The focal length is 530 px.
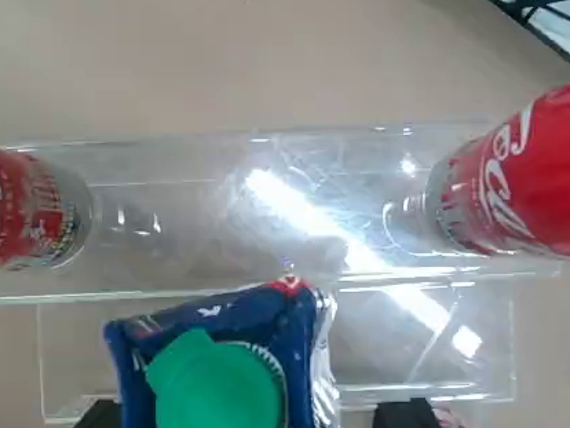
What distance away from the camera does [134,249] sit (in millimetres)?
261

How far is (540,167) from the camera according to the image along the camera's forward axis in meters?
0.140

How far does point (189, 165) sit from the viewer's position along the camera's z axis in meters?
0.260

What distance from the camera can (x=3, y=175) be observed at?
183 mm

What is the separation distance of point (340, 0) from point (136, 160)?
0.234 m

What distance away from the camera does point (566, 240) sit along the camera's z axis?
0.465 ft

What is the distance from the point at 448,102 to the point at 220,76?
17.4cm

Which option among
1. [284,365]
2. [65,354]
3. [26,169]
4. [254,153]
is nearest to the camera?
[284,365]

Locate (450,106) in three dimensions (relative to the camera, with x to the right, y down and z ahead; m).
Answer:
(0.126, -0.081, 0.408)

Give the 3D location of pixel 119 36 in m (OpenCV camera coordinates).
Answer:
(-0.126, -0.134, 0.416)

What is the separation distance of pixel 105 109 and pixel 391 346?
0.281 meters

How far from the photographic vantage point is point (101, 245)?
0.261 m

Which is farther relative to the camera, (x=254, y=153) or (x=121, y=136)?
(x=121, y=136)

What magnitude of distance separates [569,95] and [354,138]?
126 millimetres

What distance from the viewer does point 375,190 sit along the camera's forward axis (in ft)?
0.850

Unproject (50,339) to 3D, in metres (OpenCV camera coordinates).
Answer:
(-0.181, 0.097, 0.408)

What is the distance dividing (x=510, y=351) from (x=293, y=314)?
321 millimetres

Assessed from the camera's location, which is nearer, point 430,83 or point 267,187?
point 267,187

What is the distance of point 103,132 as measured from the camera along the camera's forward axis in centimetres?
41.3

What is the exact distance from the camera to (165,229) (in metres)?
0.261

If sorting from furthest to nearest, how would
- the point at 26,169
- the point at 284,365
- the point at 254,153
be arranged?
1. the point at 254,153
2. the point at 26,169
3. the point at 284,365

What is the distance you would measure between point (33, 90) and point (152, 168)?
21.4 centimetres

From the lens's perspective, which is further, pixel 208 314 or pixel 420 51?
pixel 420 51
